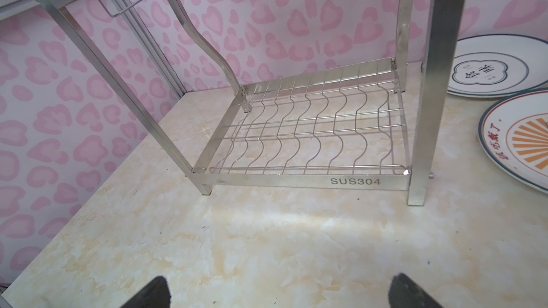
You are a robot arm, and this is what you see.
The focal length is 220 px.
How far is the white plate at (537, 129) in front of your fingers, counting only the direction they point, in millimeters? 242
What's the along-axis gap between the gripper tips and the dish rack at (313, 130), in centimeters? 39.6
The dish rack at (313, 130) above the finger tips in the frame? yes
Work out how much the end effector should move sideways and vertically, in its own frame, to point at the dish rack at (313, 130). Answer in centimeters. right: 8.4 and down: 7.4
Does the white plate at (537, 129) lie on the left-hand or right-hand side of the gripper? right
